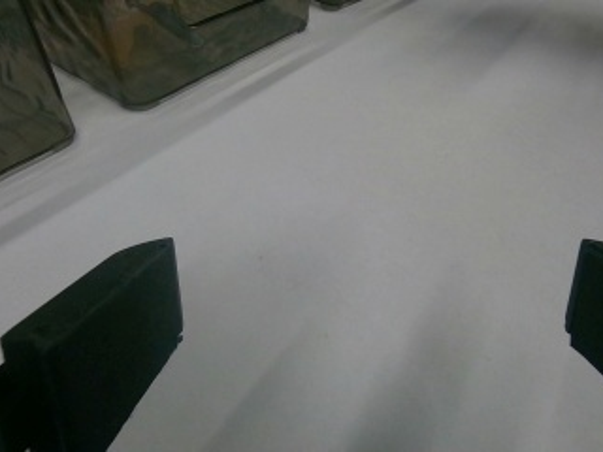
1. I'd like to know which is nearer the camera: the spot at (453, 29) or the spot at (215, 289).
spot at (215, 289)
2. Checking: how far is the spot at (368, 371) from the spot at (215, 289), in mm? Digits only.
60
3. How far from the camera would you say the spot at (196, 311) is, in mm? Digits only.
143
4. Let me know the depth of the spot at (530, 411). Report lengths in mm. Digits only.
127
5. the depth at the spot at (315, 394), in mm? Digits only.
127
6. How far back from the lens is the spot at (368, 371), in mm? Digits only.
133
